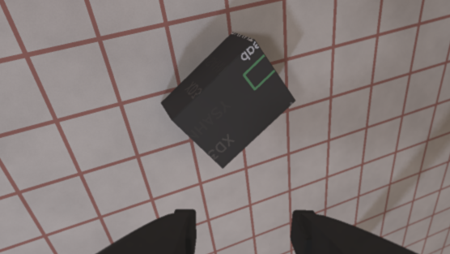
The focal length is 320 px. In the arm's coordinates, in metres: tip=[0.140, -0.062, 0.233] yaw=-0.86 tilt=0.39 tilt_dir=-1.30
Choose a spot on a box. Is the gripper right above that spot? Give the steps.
Box: pixel (228, 99)
Going straight down, the gripper lands at: (161, 98)
Error right in the picture: about 0.043 m
Error up in the picture: about 0.007 m
Picture right, in the arm's axes = (cos(yaw), sin(yaw)) = (cos(-0.86), sin(-0.86)) = (0.652, -0.758)
Picture up, in the arm's axes = (-sin(yaw), cos(yaw)) = (0.758, 0.652)
Move = error right * picture right + error up * picture up = 0.043 * (0.652, -0.758) + 0.007 * (0.758, 0.652) = (0.033, -0.028) m
Target = tip + move = (0.140, -0.062) + (0.033, -0.028) = (0.173, -0.090) m
Length of the move = sqrt(0.033^2 + (-0.028)^2) = 0.043 m
Lined up (within 0.02 m)? 0.043 >= 0.02, so no
